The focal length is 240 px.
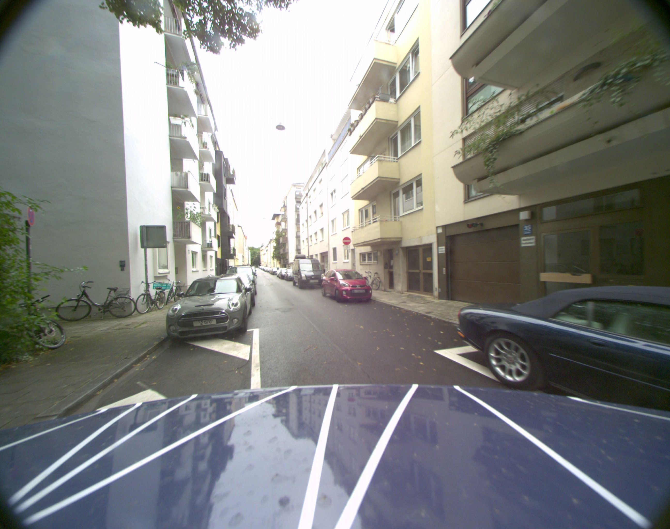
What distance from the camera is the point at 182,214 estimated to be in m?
12.2

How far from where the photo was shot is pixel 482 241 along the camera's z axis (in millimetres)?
7579

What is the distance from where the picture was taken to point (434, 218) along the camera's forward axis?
9.28 meters

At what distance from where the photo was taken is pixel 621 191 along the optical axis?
4.44m

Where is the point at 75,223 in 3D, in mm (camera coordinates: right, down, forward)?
(-8094, -1363, 7301)

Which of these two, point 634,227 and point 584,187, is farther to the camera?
point 584,187

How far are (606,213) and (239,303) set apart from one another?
9946 mm

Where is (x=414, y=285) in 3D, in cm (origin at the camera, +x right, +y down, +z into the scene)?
(371, 88, 1118)

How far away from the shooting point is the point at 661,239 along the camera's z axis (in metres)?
4.07

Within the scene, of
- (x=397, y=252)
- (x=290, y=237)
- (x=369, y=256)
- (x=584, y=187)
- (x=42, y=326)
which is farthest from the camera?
(x=290, y=237)

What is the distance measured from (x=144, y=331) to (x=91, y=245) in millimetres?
3533

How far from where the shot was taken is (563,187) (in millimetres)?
5162

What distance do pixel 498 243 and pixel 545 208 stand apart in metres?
1.60

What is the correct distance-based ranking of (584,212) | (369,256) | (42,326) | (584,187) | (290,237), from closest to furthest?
(42,326), (584,187), (584,212), (369,256), (290,237)

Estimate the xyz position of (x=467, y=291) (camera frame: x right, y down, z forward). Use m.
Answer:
(4.57, 0.84, 8.19)

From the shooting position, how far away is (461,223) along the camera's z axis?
8020 mm

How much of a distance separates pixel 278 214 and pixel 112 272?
242 ft

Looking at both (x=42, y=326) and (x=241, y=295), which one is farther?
(x=241, y=295)

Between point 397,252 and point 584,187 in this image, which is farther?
point 397,252

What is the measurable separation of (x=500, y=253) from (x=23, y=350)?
10.8 metres

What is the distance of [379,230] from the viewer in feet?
36.3

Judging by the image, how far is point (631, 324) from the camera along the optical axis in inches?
82.8

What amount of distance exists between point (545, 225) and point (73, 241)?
13.3 meters
